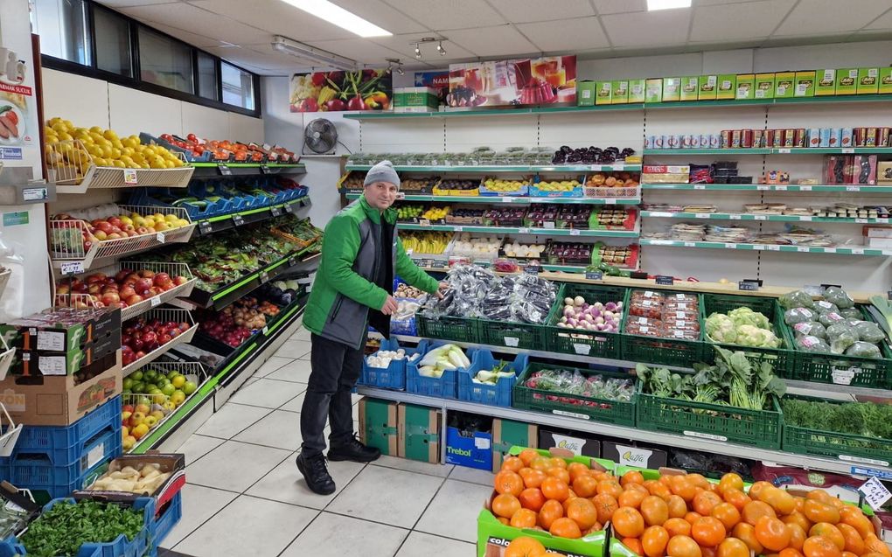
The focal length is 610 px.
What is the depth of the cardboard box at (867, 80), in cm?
527.0
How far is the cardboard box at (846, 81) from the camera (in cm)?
531.6
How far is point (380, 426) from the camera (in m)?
4.047
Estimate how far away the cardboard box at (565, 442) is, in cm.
360.2
